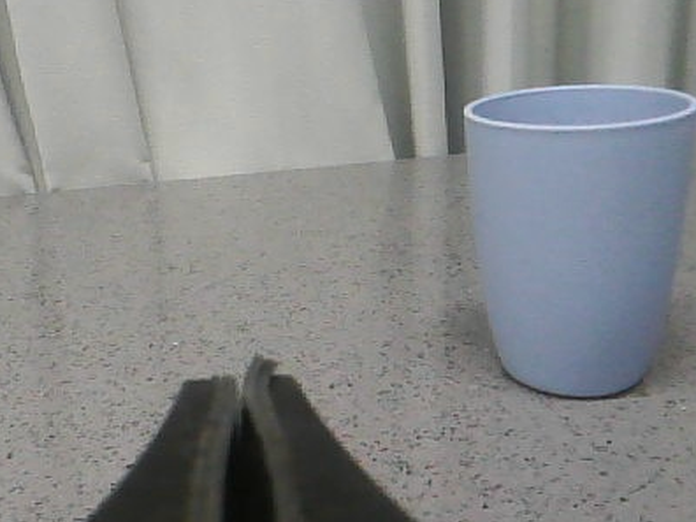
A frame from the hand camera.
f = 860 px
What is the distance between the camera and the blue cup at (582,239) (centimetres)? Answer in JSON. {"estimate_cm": 29.3}
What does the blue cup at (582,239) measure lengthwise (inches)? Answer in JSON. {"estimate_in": 4.8}
